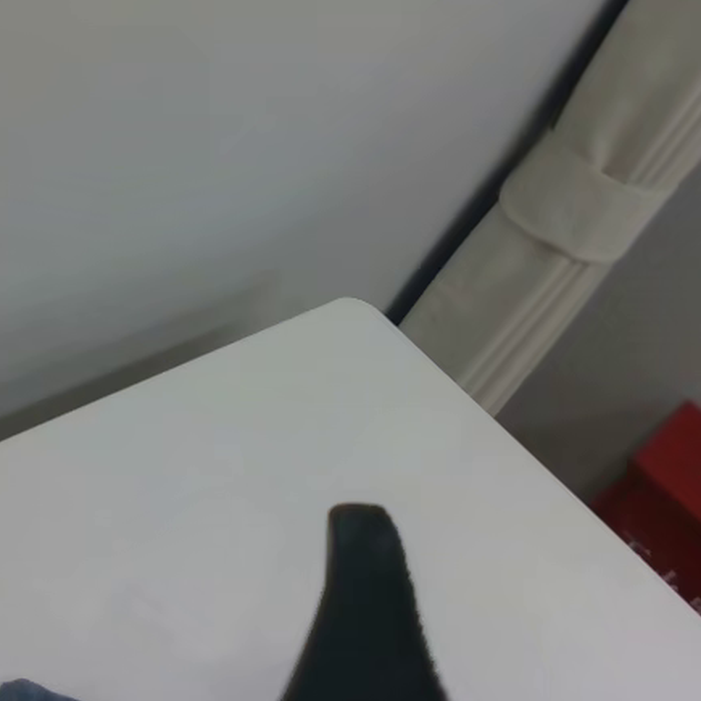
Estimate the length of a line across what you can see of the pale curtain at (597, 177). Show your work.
Real span ≈ 16.6 cm
Endpoints: (541, 138), (653, 217)
Span in the image = √((653 − 541)² + (217 − 138)²) = 137 px
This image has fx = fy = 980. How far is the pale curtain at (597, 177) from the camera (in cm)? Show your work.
Depth = focal length × real span / span in the image = 980 × 16.6 / 137 = 118.7 cm
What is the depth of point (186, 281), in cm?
81.9
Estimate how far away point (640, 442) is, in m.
1.57
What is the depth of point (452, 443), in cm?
77.4
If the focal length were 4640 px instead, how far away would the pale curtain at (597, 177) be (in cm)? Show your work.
Depth = focal length × real span / span in the image = 4640 × 16.6 / 137 = 562.2 cm
